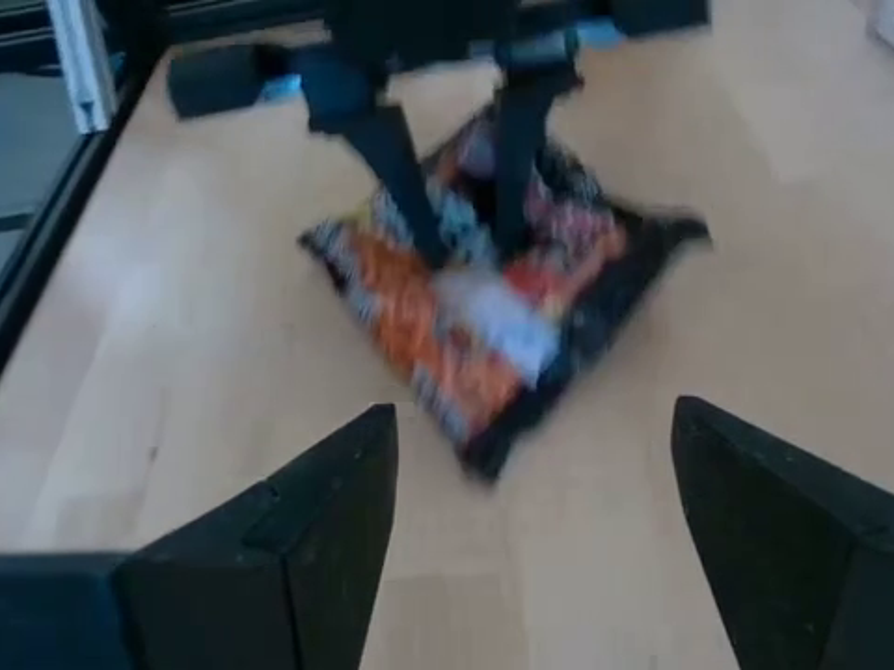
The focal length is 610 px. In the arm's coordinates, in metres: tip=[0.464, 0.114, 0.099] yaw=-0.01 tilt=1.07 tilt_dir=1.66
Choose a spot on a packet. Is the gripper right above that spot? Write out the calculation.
Packet: at (501, 326)
Where the gripper would land: (561, 599)
Error right in the image ≈ -0.014 m
Error up in the image ≈ 0.092 m
Image right, in the arm's axes = (cos(yaw), sin(yaw)) = (cos(-0.01), sin(-0.01)) = (1.000, -0.010)
Image up, in the arm's axes = (-sin(yaw), cos(yaw)) = (0.010, 1.000)
Move = error right · image right + error up · image up = -0.014 · (1.000, -0.010) + 0.092 · (0.010, 1.000) = (-0.013, 0.092) m
Goal = tip + move = (0.464, 0.114) + (-0.013, 0.092) = (0.451, 0.206) m
Distance to move = √((-0.013)² + 0.092²) = 0.093 m
Lined up (within 0.02 m)? 0.093 ≥ 0.02, so no
